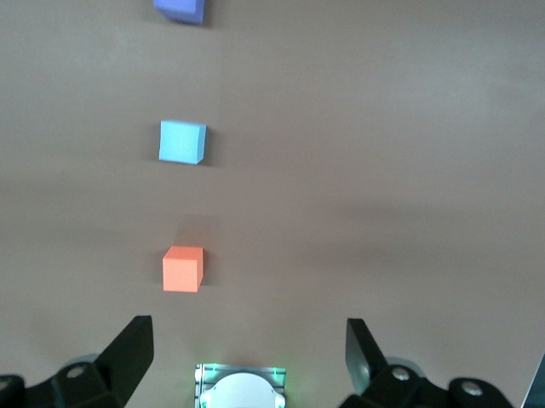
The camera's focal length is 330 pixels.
Prompt: What up/down adjustment of the end effector, in its own frame, centers it on the sky-blue block at (182, 138)?
a. 0.124 meters up b. 0.124 meters down
Response: a

Prompt: What's the along-axis gap between the gripper tips and the sky-blue block at (182, 138)?
a. 0.178 meters b. 0.372 meters c. 0.086 meters
Response: b

Prompt: Estimate the left/right move needed to align the gripper with the orange block at (182, 261).
a. 0.147 meters right b. 0.147 meters left
Response: b

Prompt: Is the orange block at (182, 261) beyond where the jaws end up after a 0.7 meters advance along their pointing direction?
a. No b. Yes
Response: a

Prompt: Is the tool tip left of the sky-blue block at (182, 138)?
a. No b. Yes
Response: a

